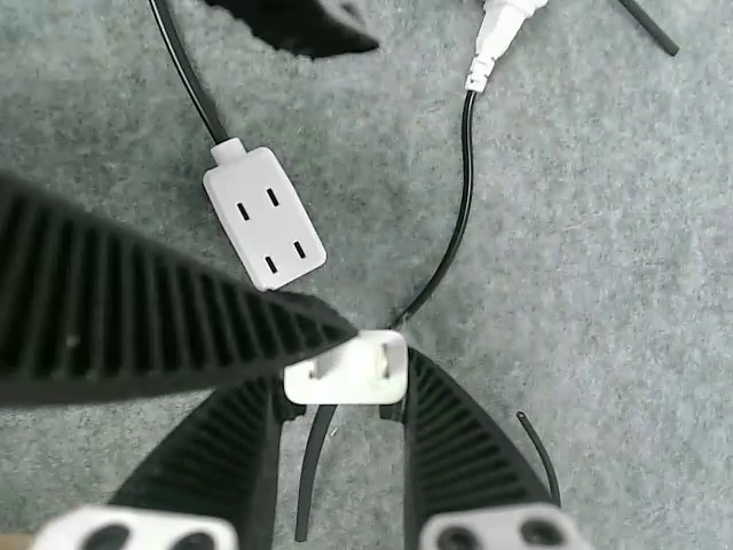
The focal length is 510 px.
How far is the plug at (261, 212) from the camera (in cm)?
19.1
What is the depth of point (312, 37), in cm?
8.4
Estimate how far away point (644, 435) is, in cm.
28.5
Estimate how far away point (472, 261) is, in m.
0.241
